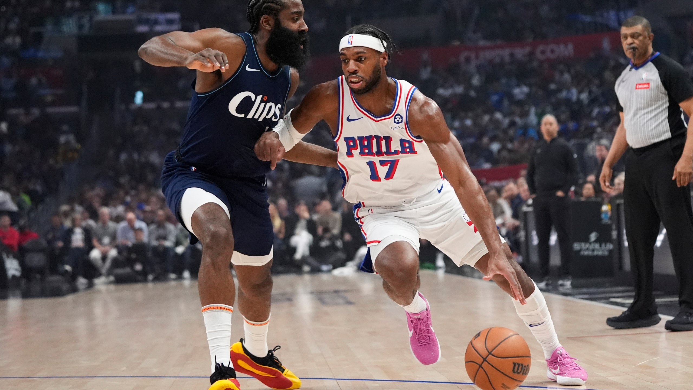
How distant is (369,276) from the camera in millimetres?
12195

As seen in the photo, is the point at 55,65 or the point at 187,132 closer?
the point at 187,132

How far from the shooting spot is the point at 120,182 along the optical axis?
19188 mm

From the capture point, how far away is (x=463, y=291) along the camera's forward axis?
8922 millimetres

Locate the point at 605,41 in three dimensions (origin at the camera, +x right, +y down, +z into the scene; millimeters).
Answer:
(8202, -4866, 21062)

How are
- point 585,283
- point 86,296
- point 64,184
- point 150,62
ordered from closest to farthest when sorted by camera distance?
point 150,62 < point 585,283 < point 86,296 < point 64,184

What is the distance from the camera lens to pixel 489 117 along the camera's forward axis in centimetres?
2039

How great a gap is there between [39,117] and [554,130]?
57.7ft

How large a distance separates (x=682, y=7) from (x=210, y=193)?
72.0 ft

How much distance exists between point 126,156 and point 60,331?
14.6 metres

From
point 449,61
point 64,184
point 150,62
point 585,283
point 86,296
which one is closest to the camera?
point 150,62

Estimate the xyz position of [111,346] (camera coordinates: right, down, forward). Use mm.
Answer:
(-1944, 1251, 5504)

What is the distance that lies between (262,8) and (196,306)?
17.4 ft

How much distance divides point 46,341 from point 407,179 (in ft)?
12.6

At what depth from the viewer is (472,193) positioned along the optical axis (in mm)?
3420

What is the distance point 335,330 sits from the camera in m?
5.92

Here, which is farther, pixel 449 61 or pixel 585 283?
pixel 449 61

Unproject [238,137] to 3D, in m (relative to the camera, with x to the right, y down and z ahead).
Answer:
(-0.61, -0.32, 3.75)

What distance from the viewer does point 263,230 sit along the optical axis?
3863mm

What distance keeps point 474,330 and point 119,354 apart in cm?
287

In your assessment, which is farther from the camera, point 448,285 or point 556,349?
point 448,285

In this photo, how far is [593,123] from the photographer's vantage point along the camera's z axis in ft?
59.8

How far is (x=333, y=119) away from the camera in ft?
12.9
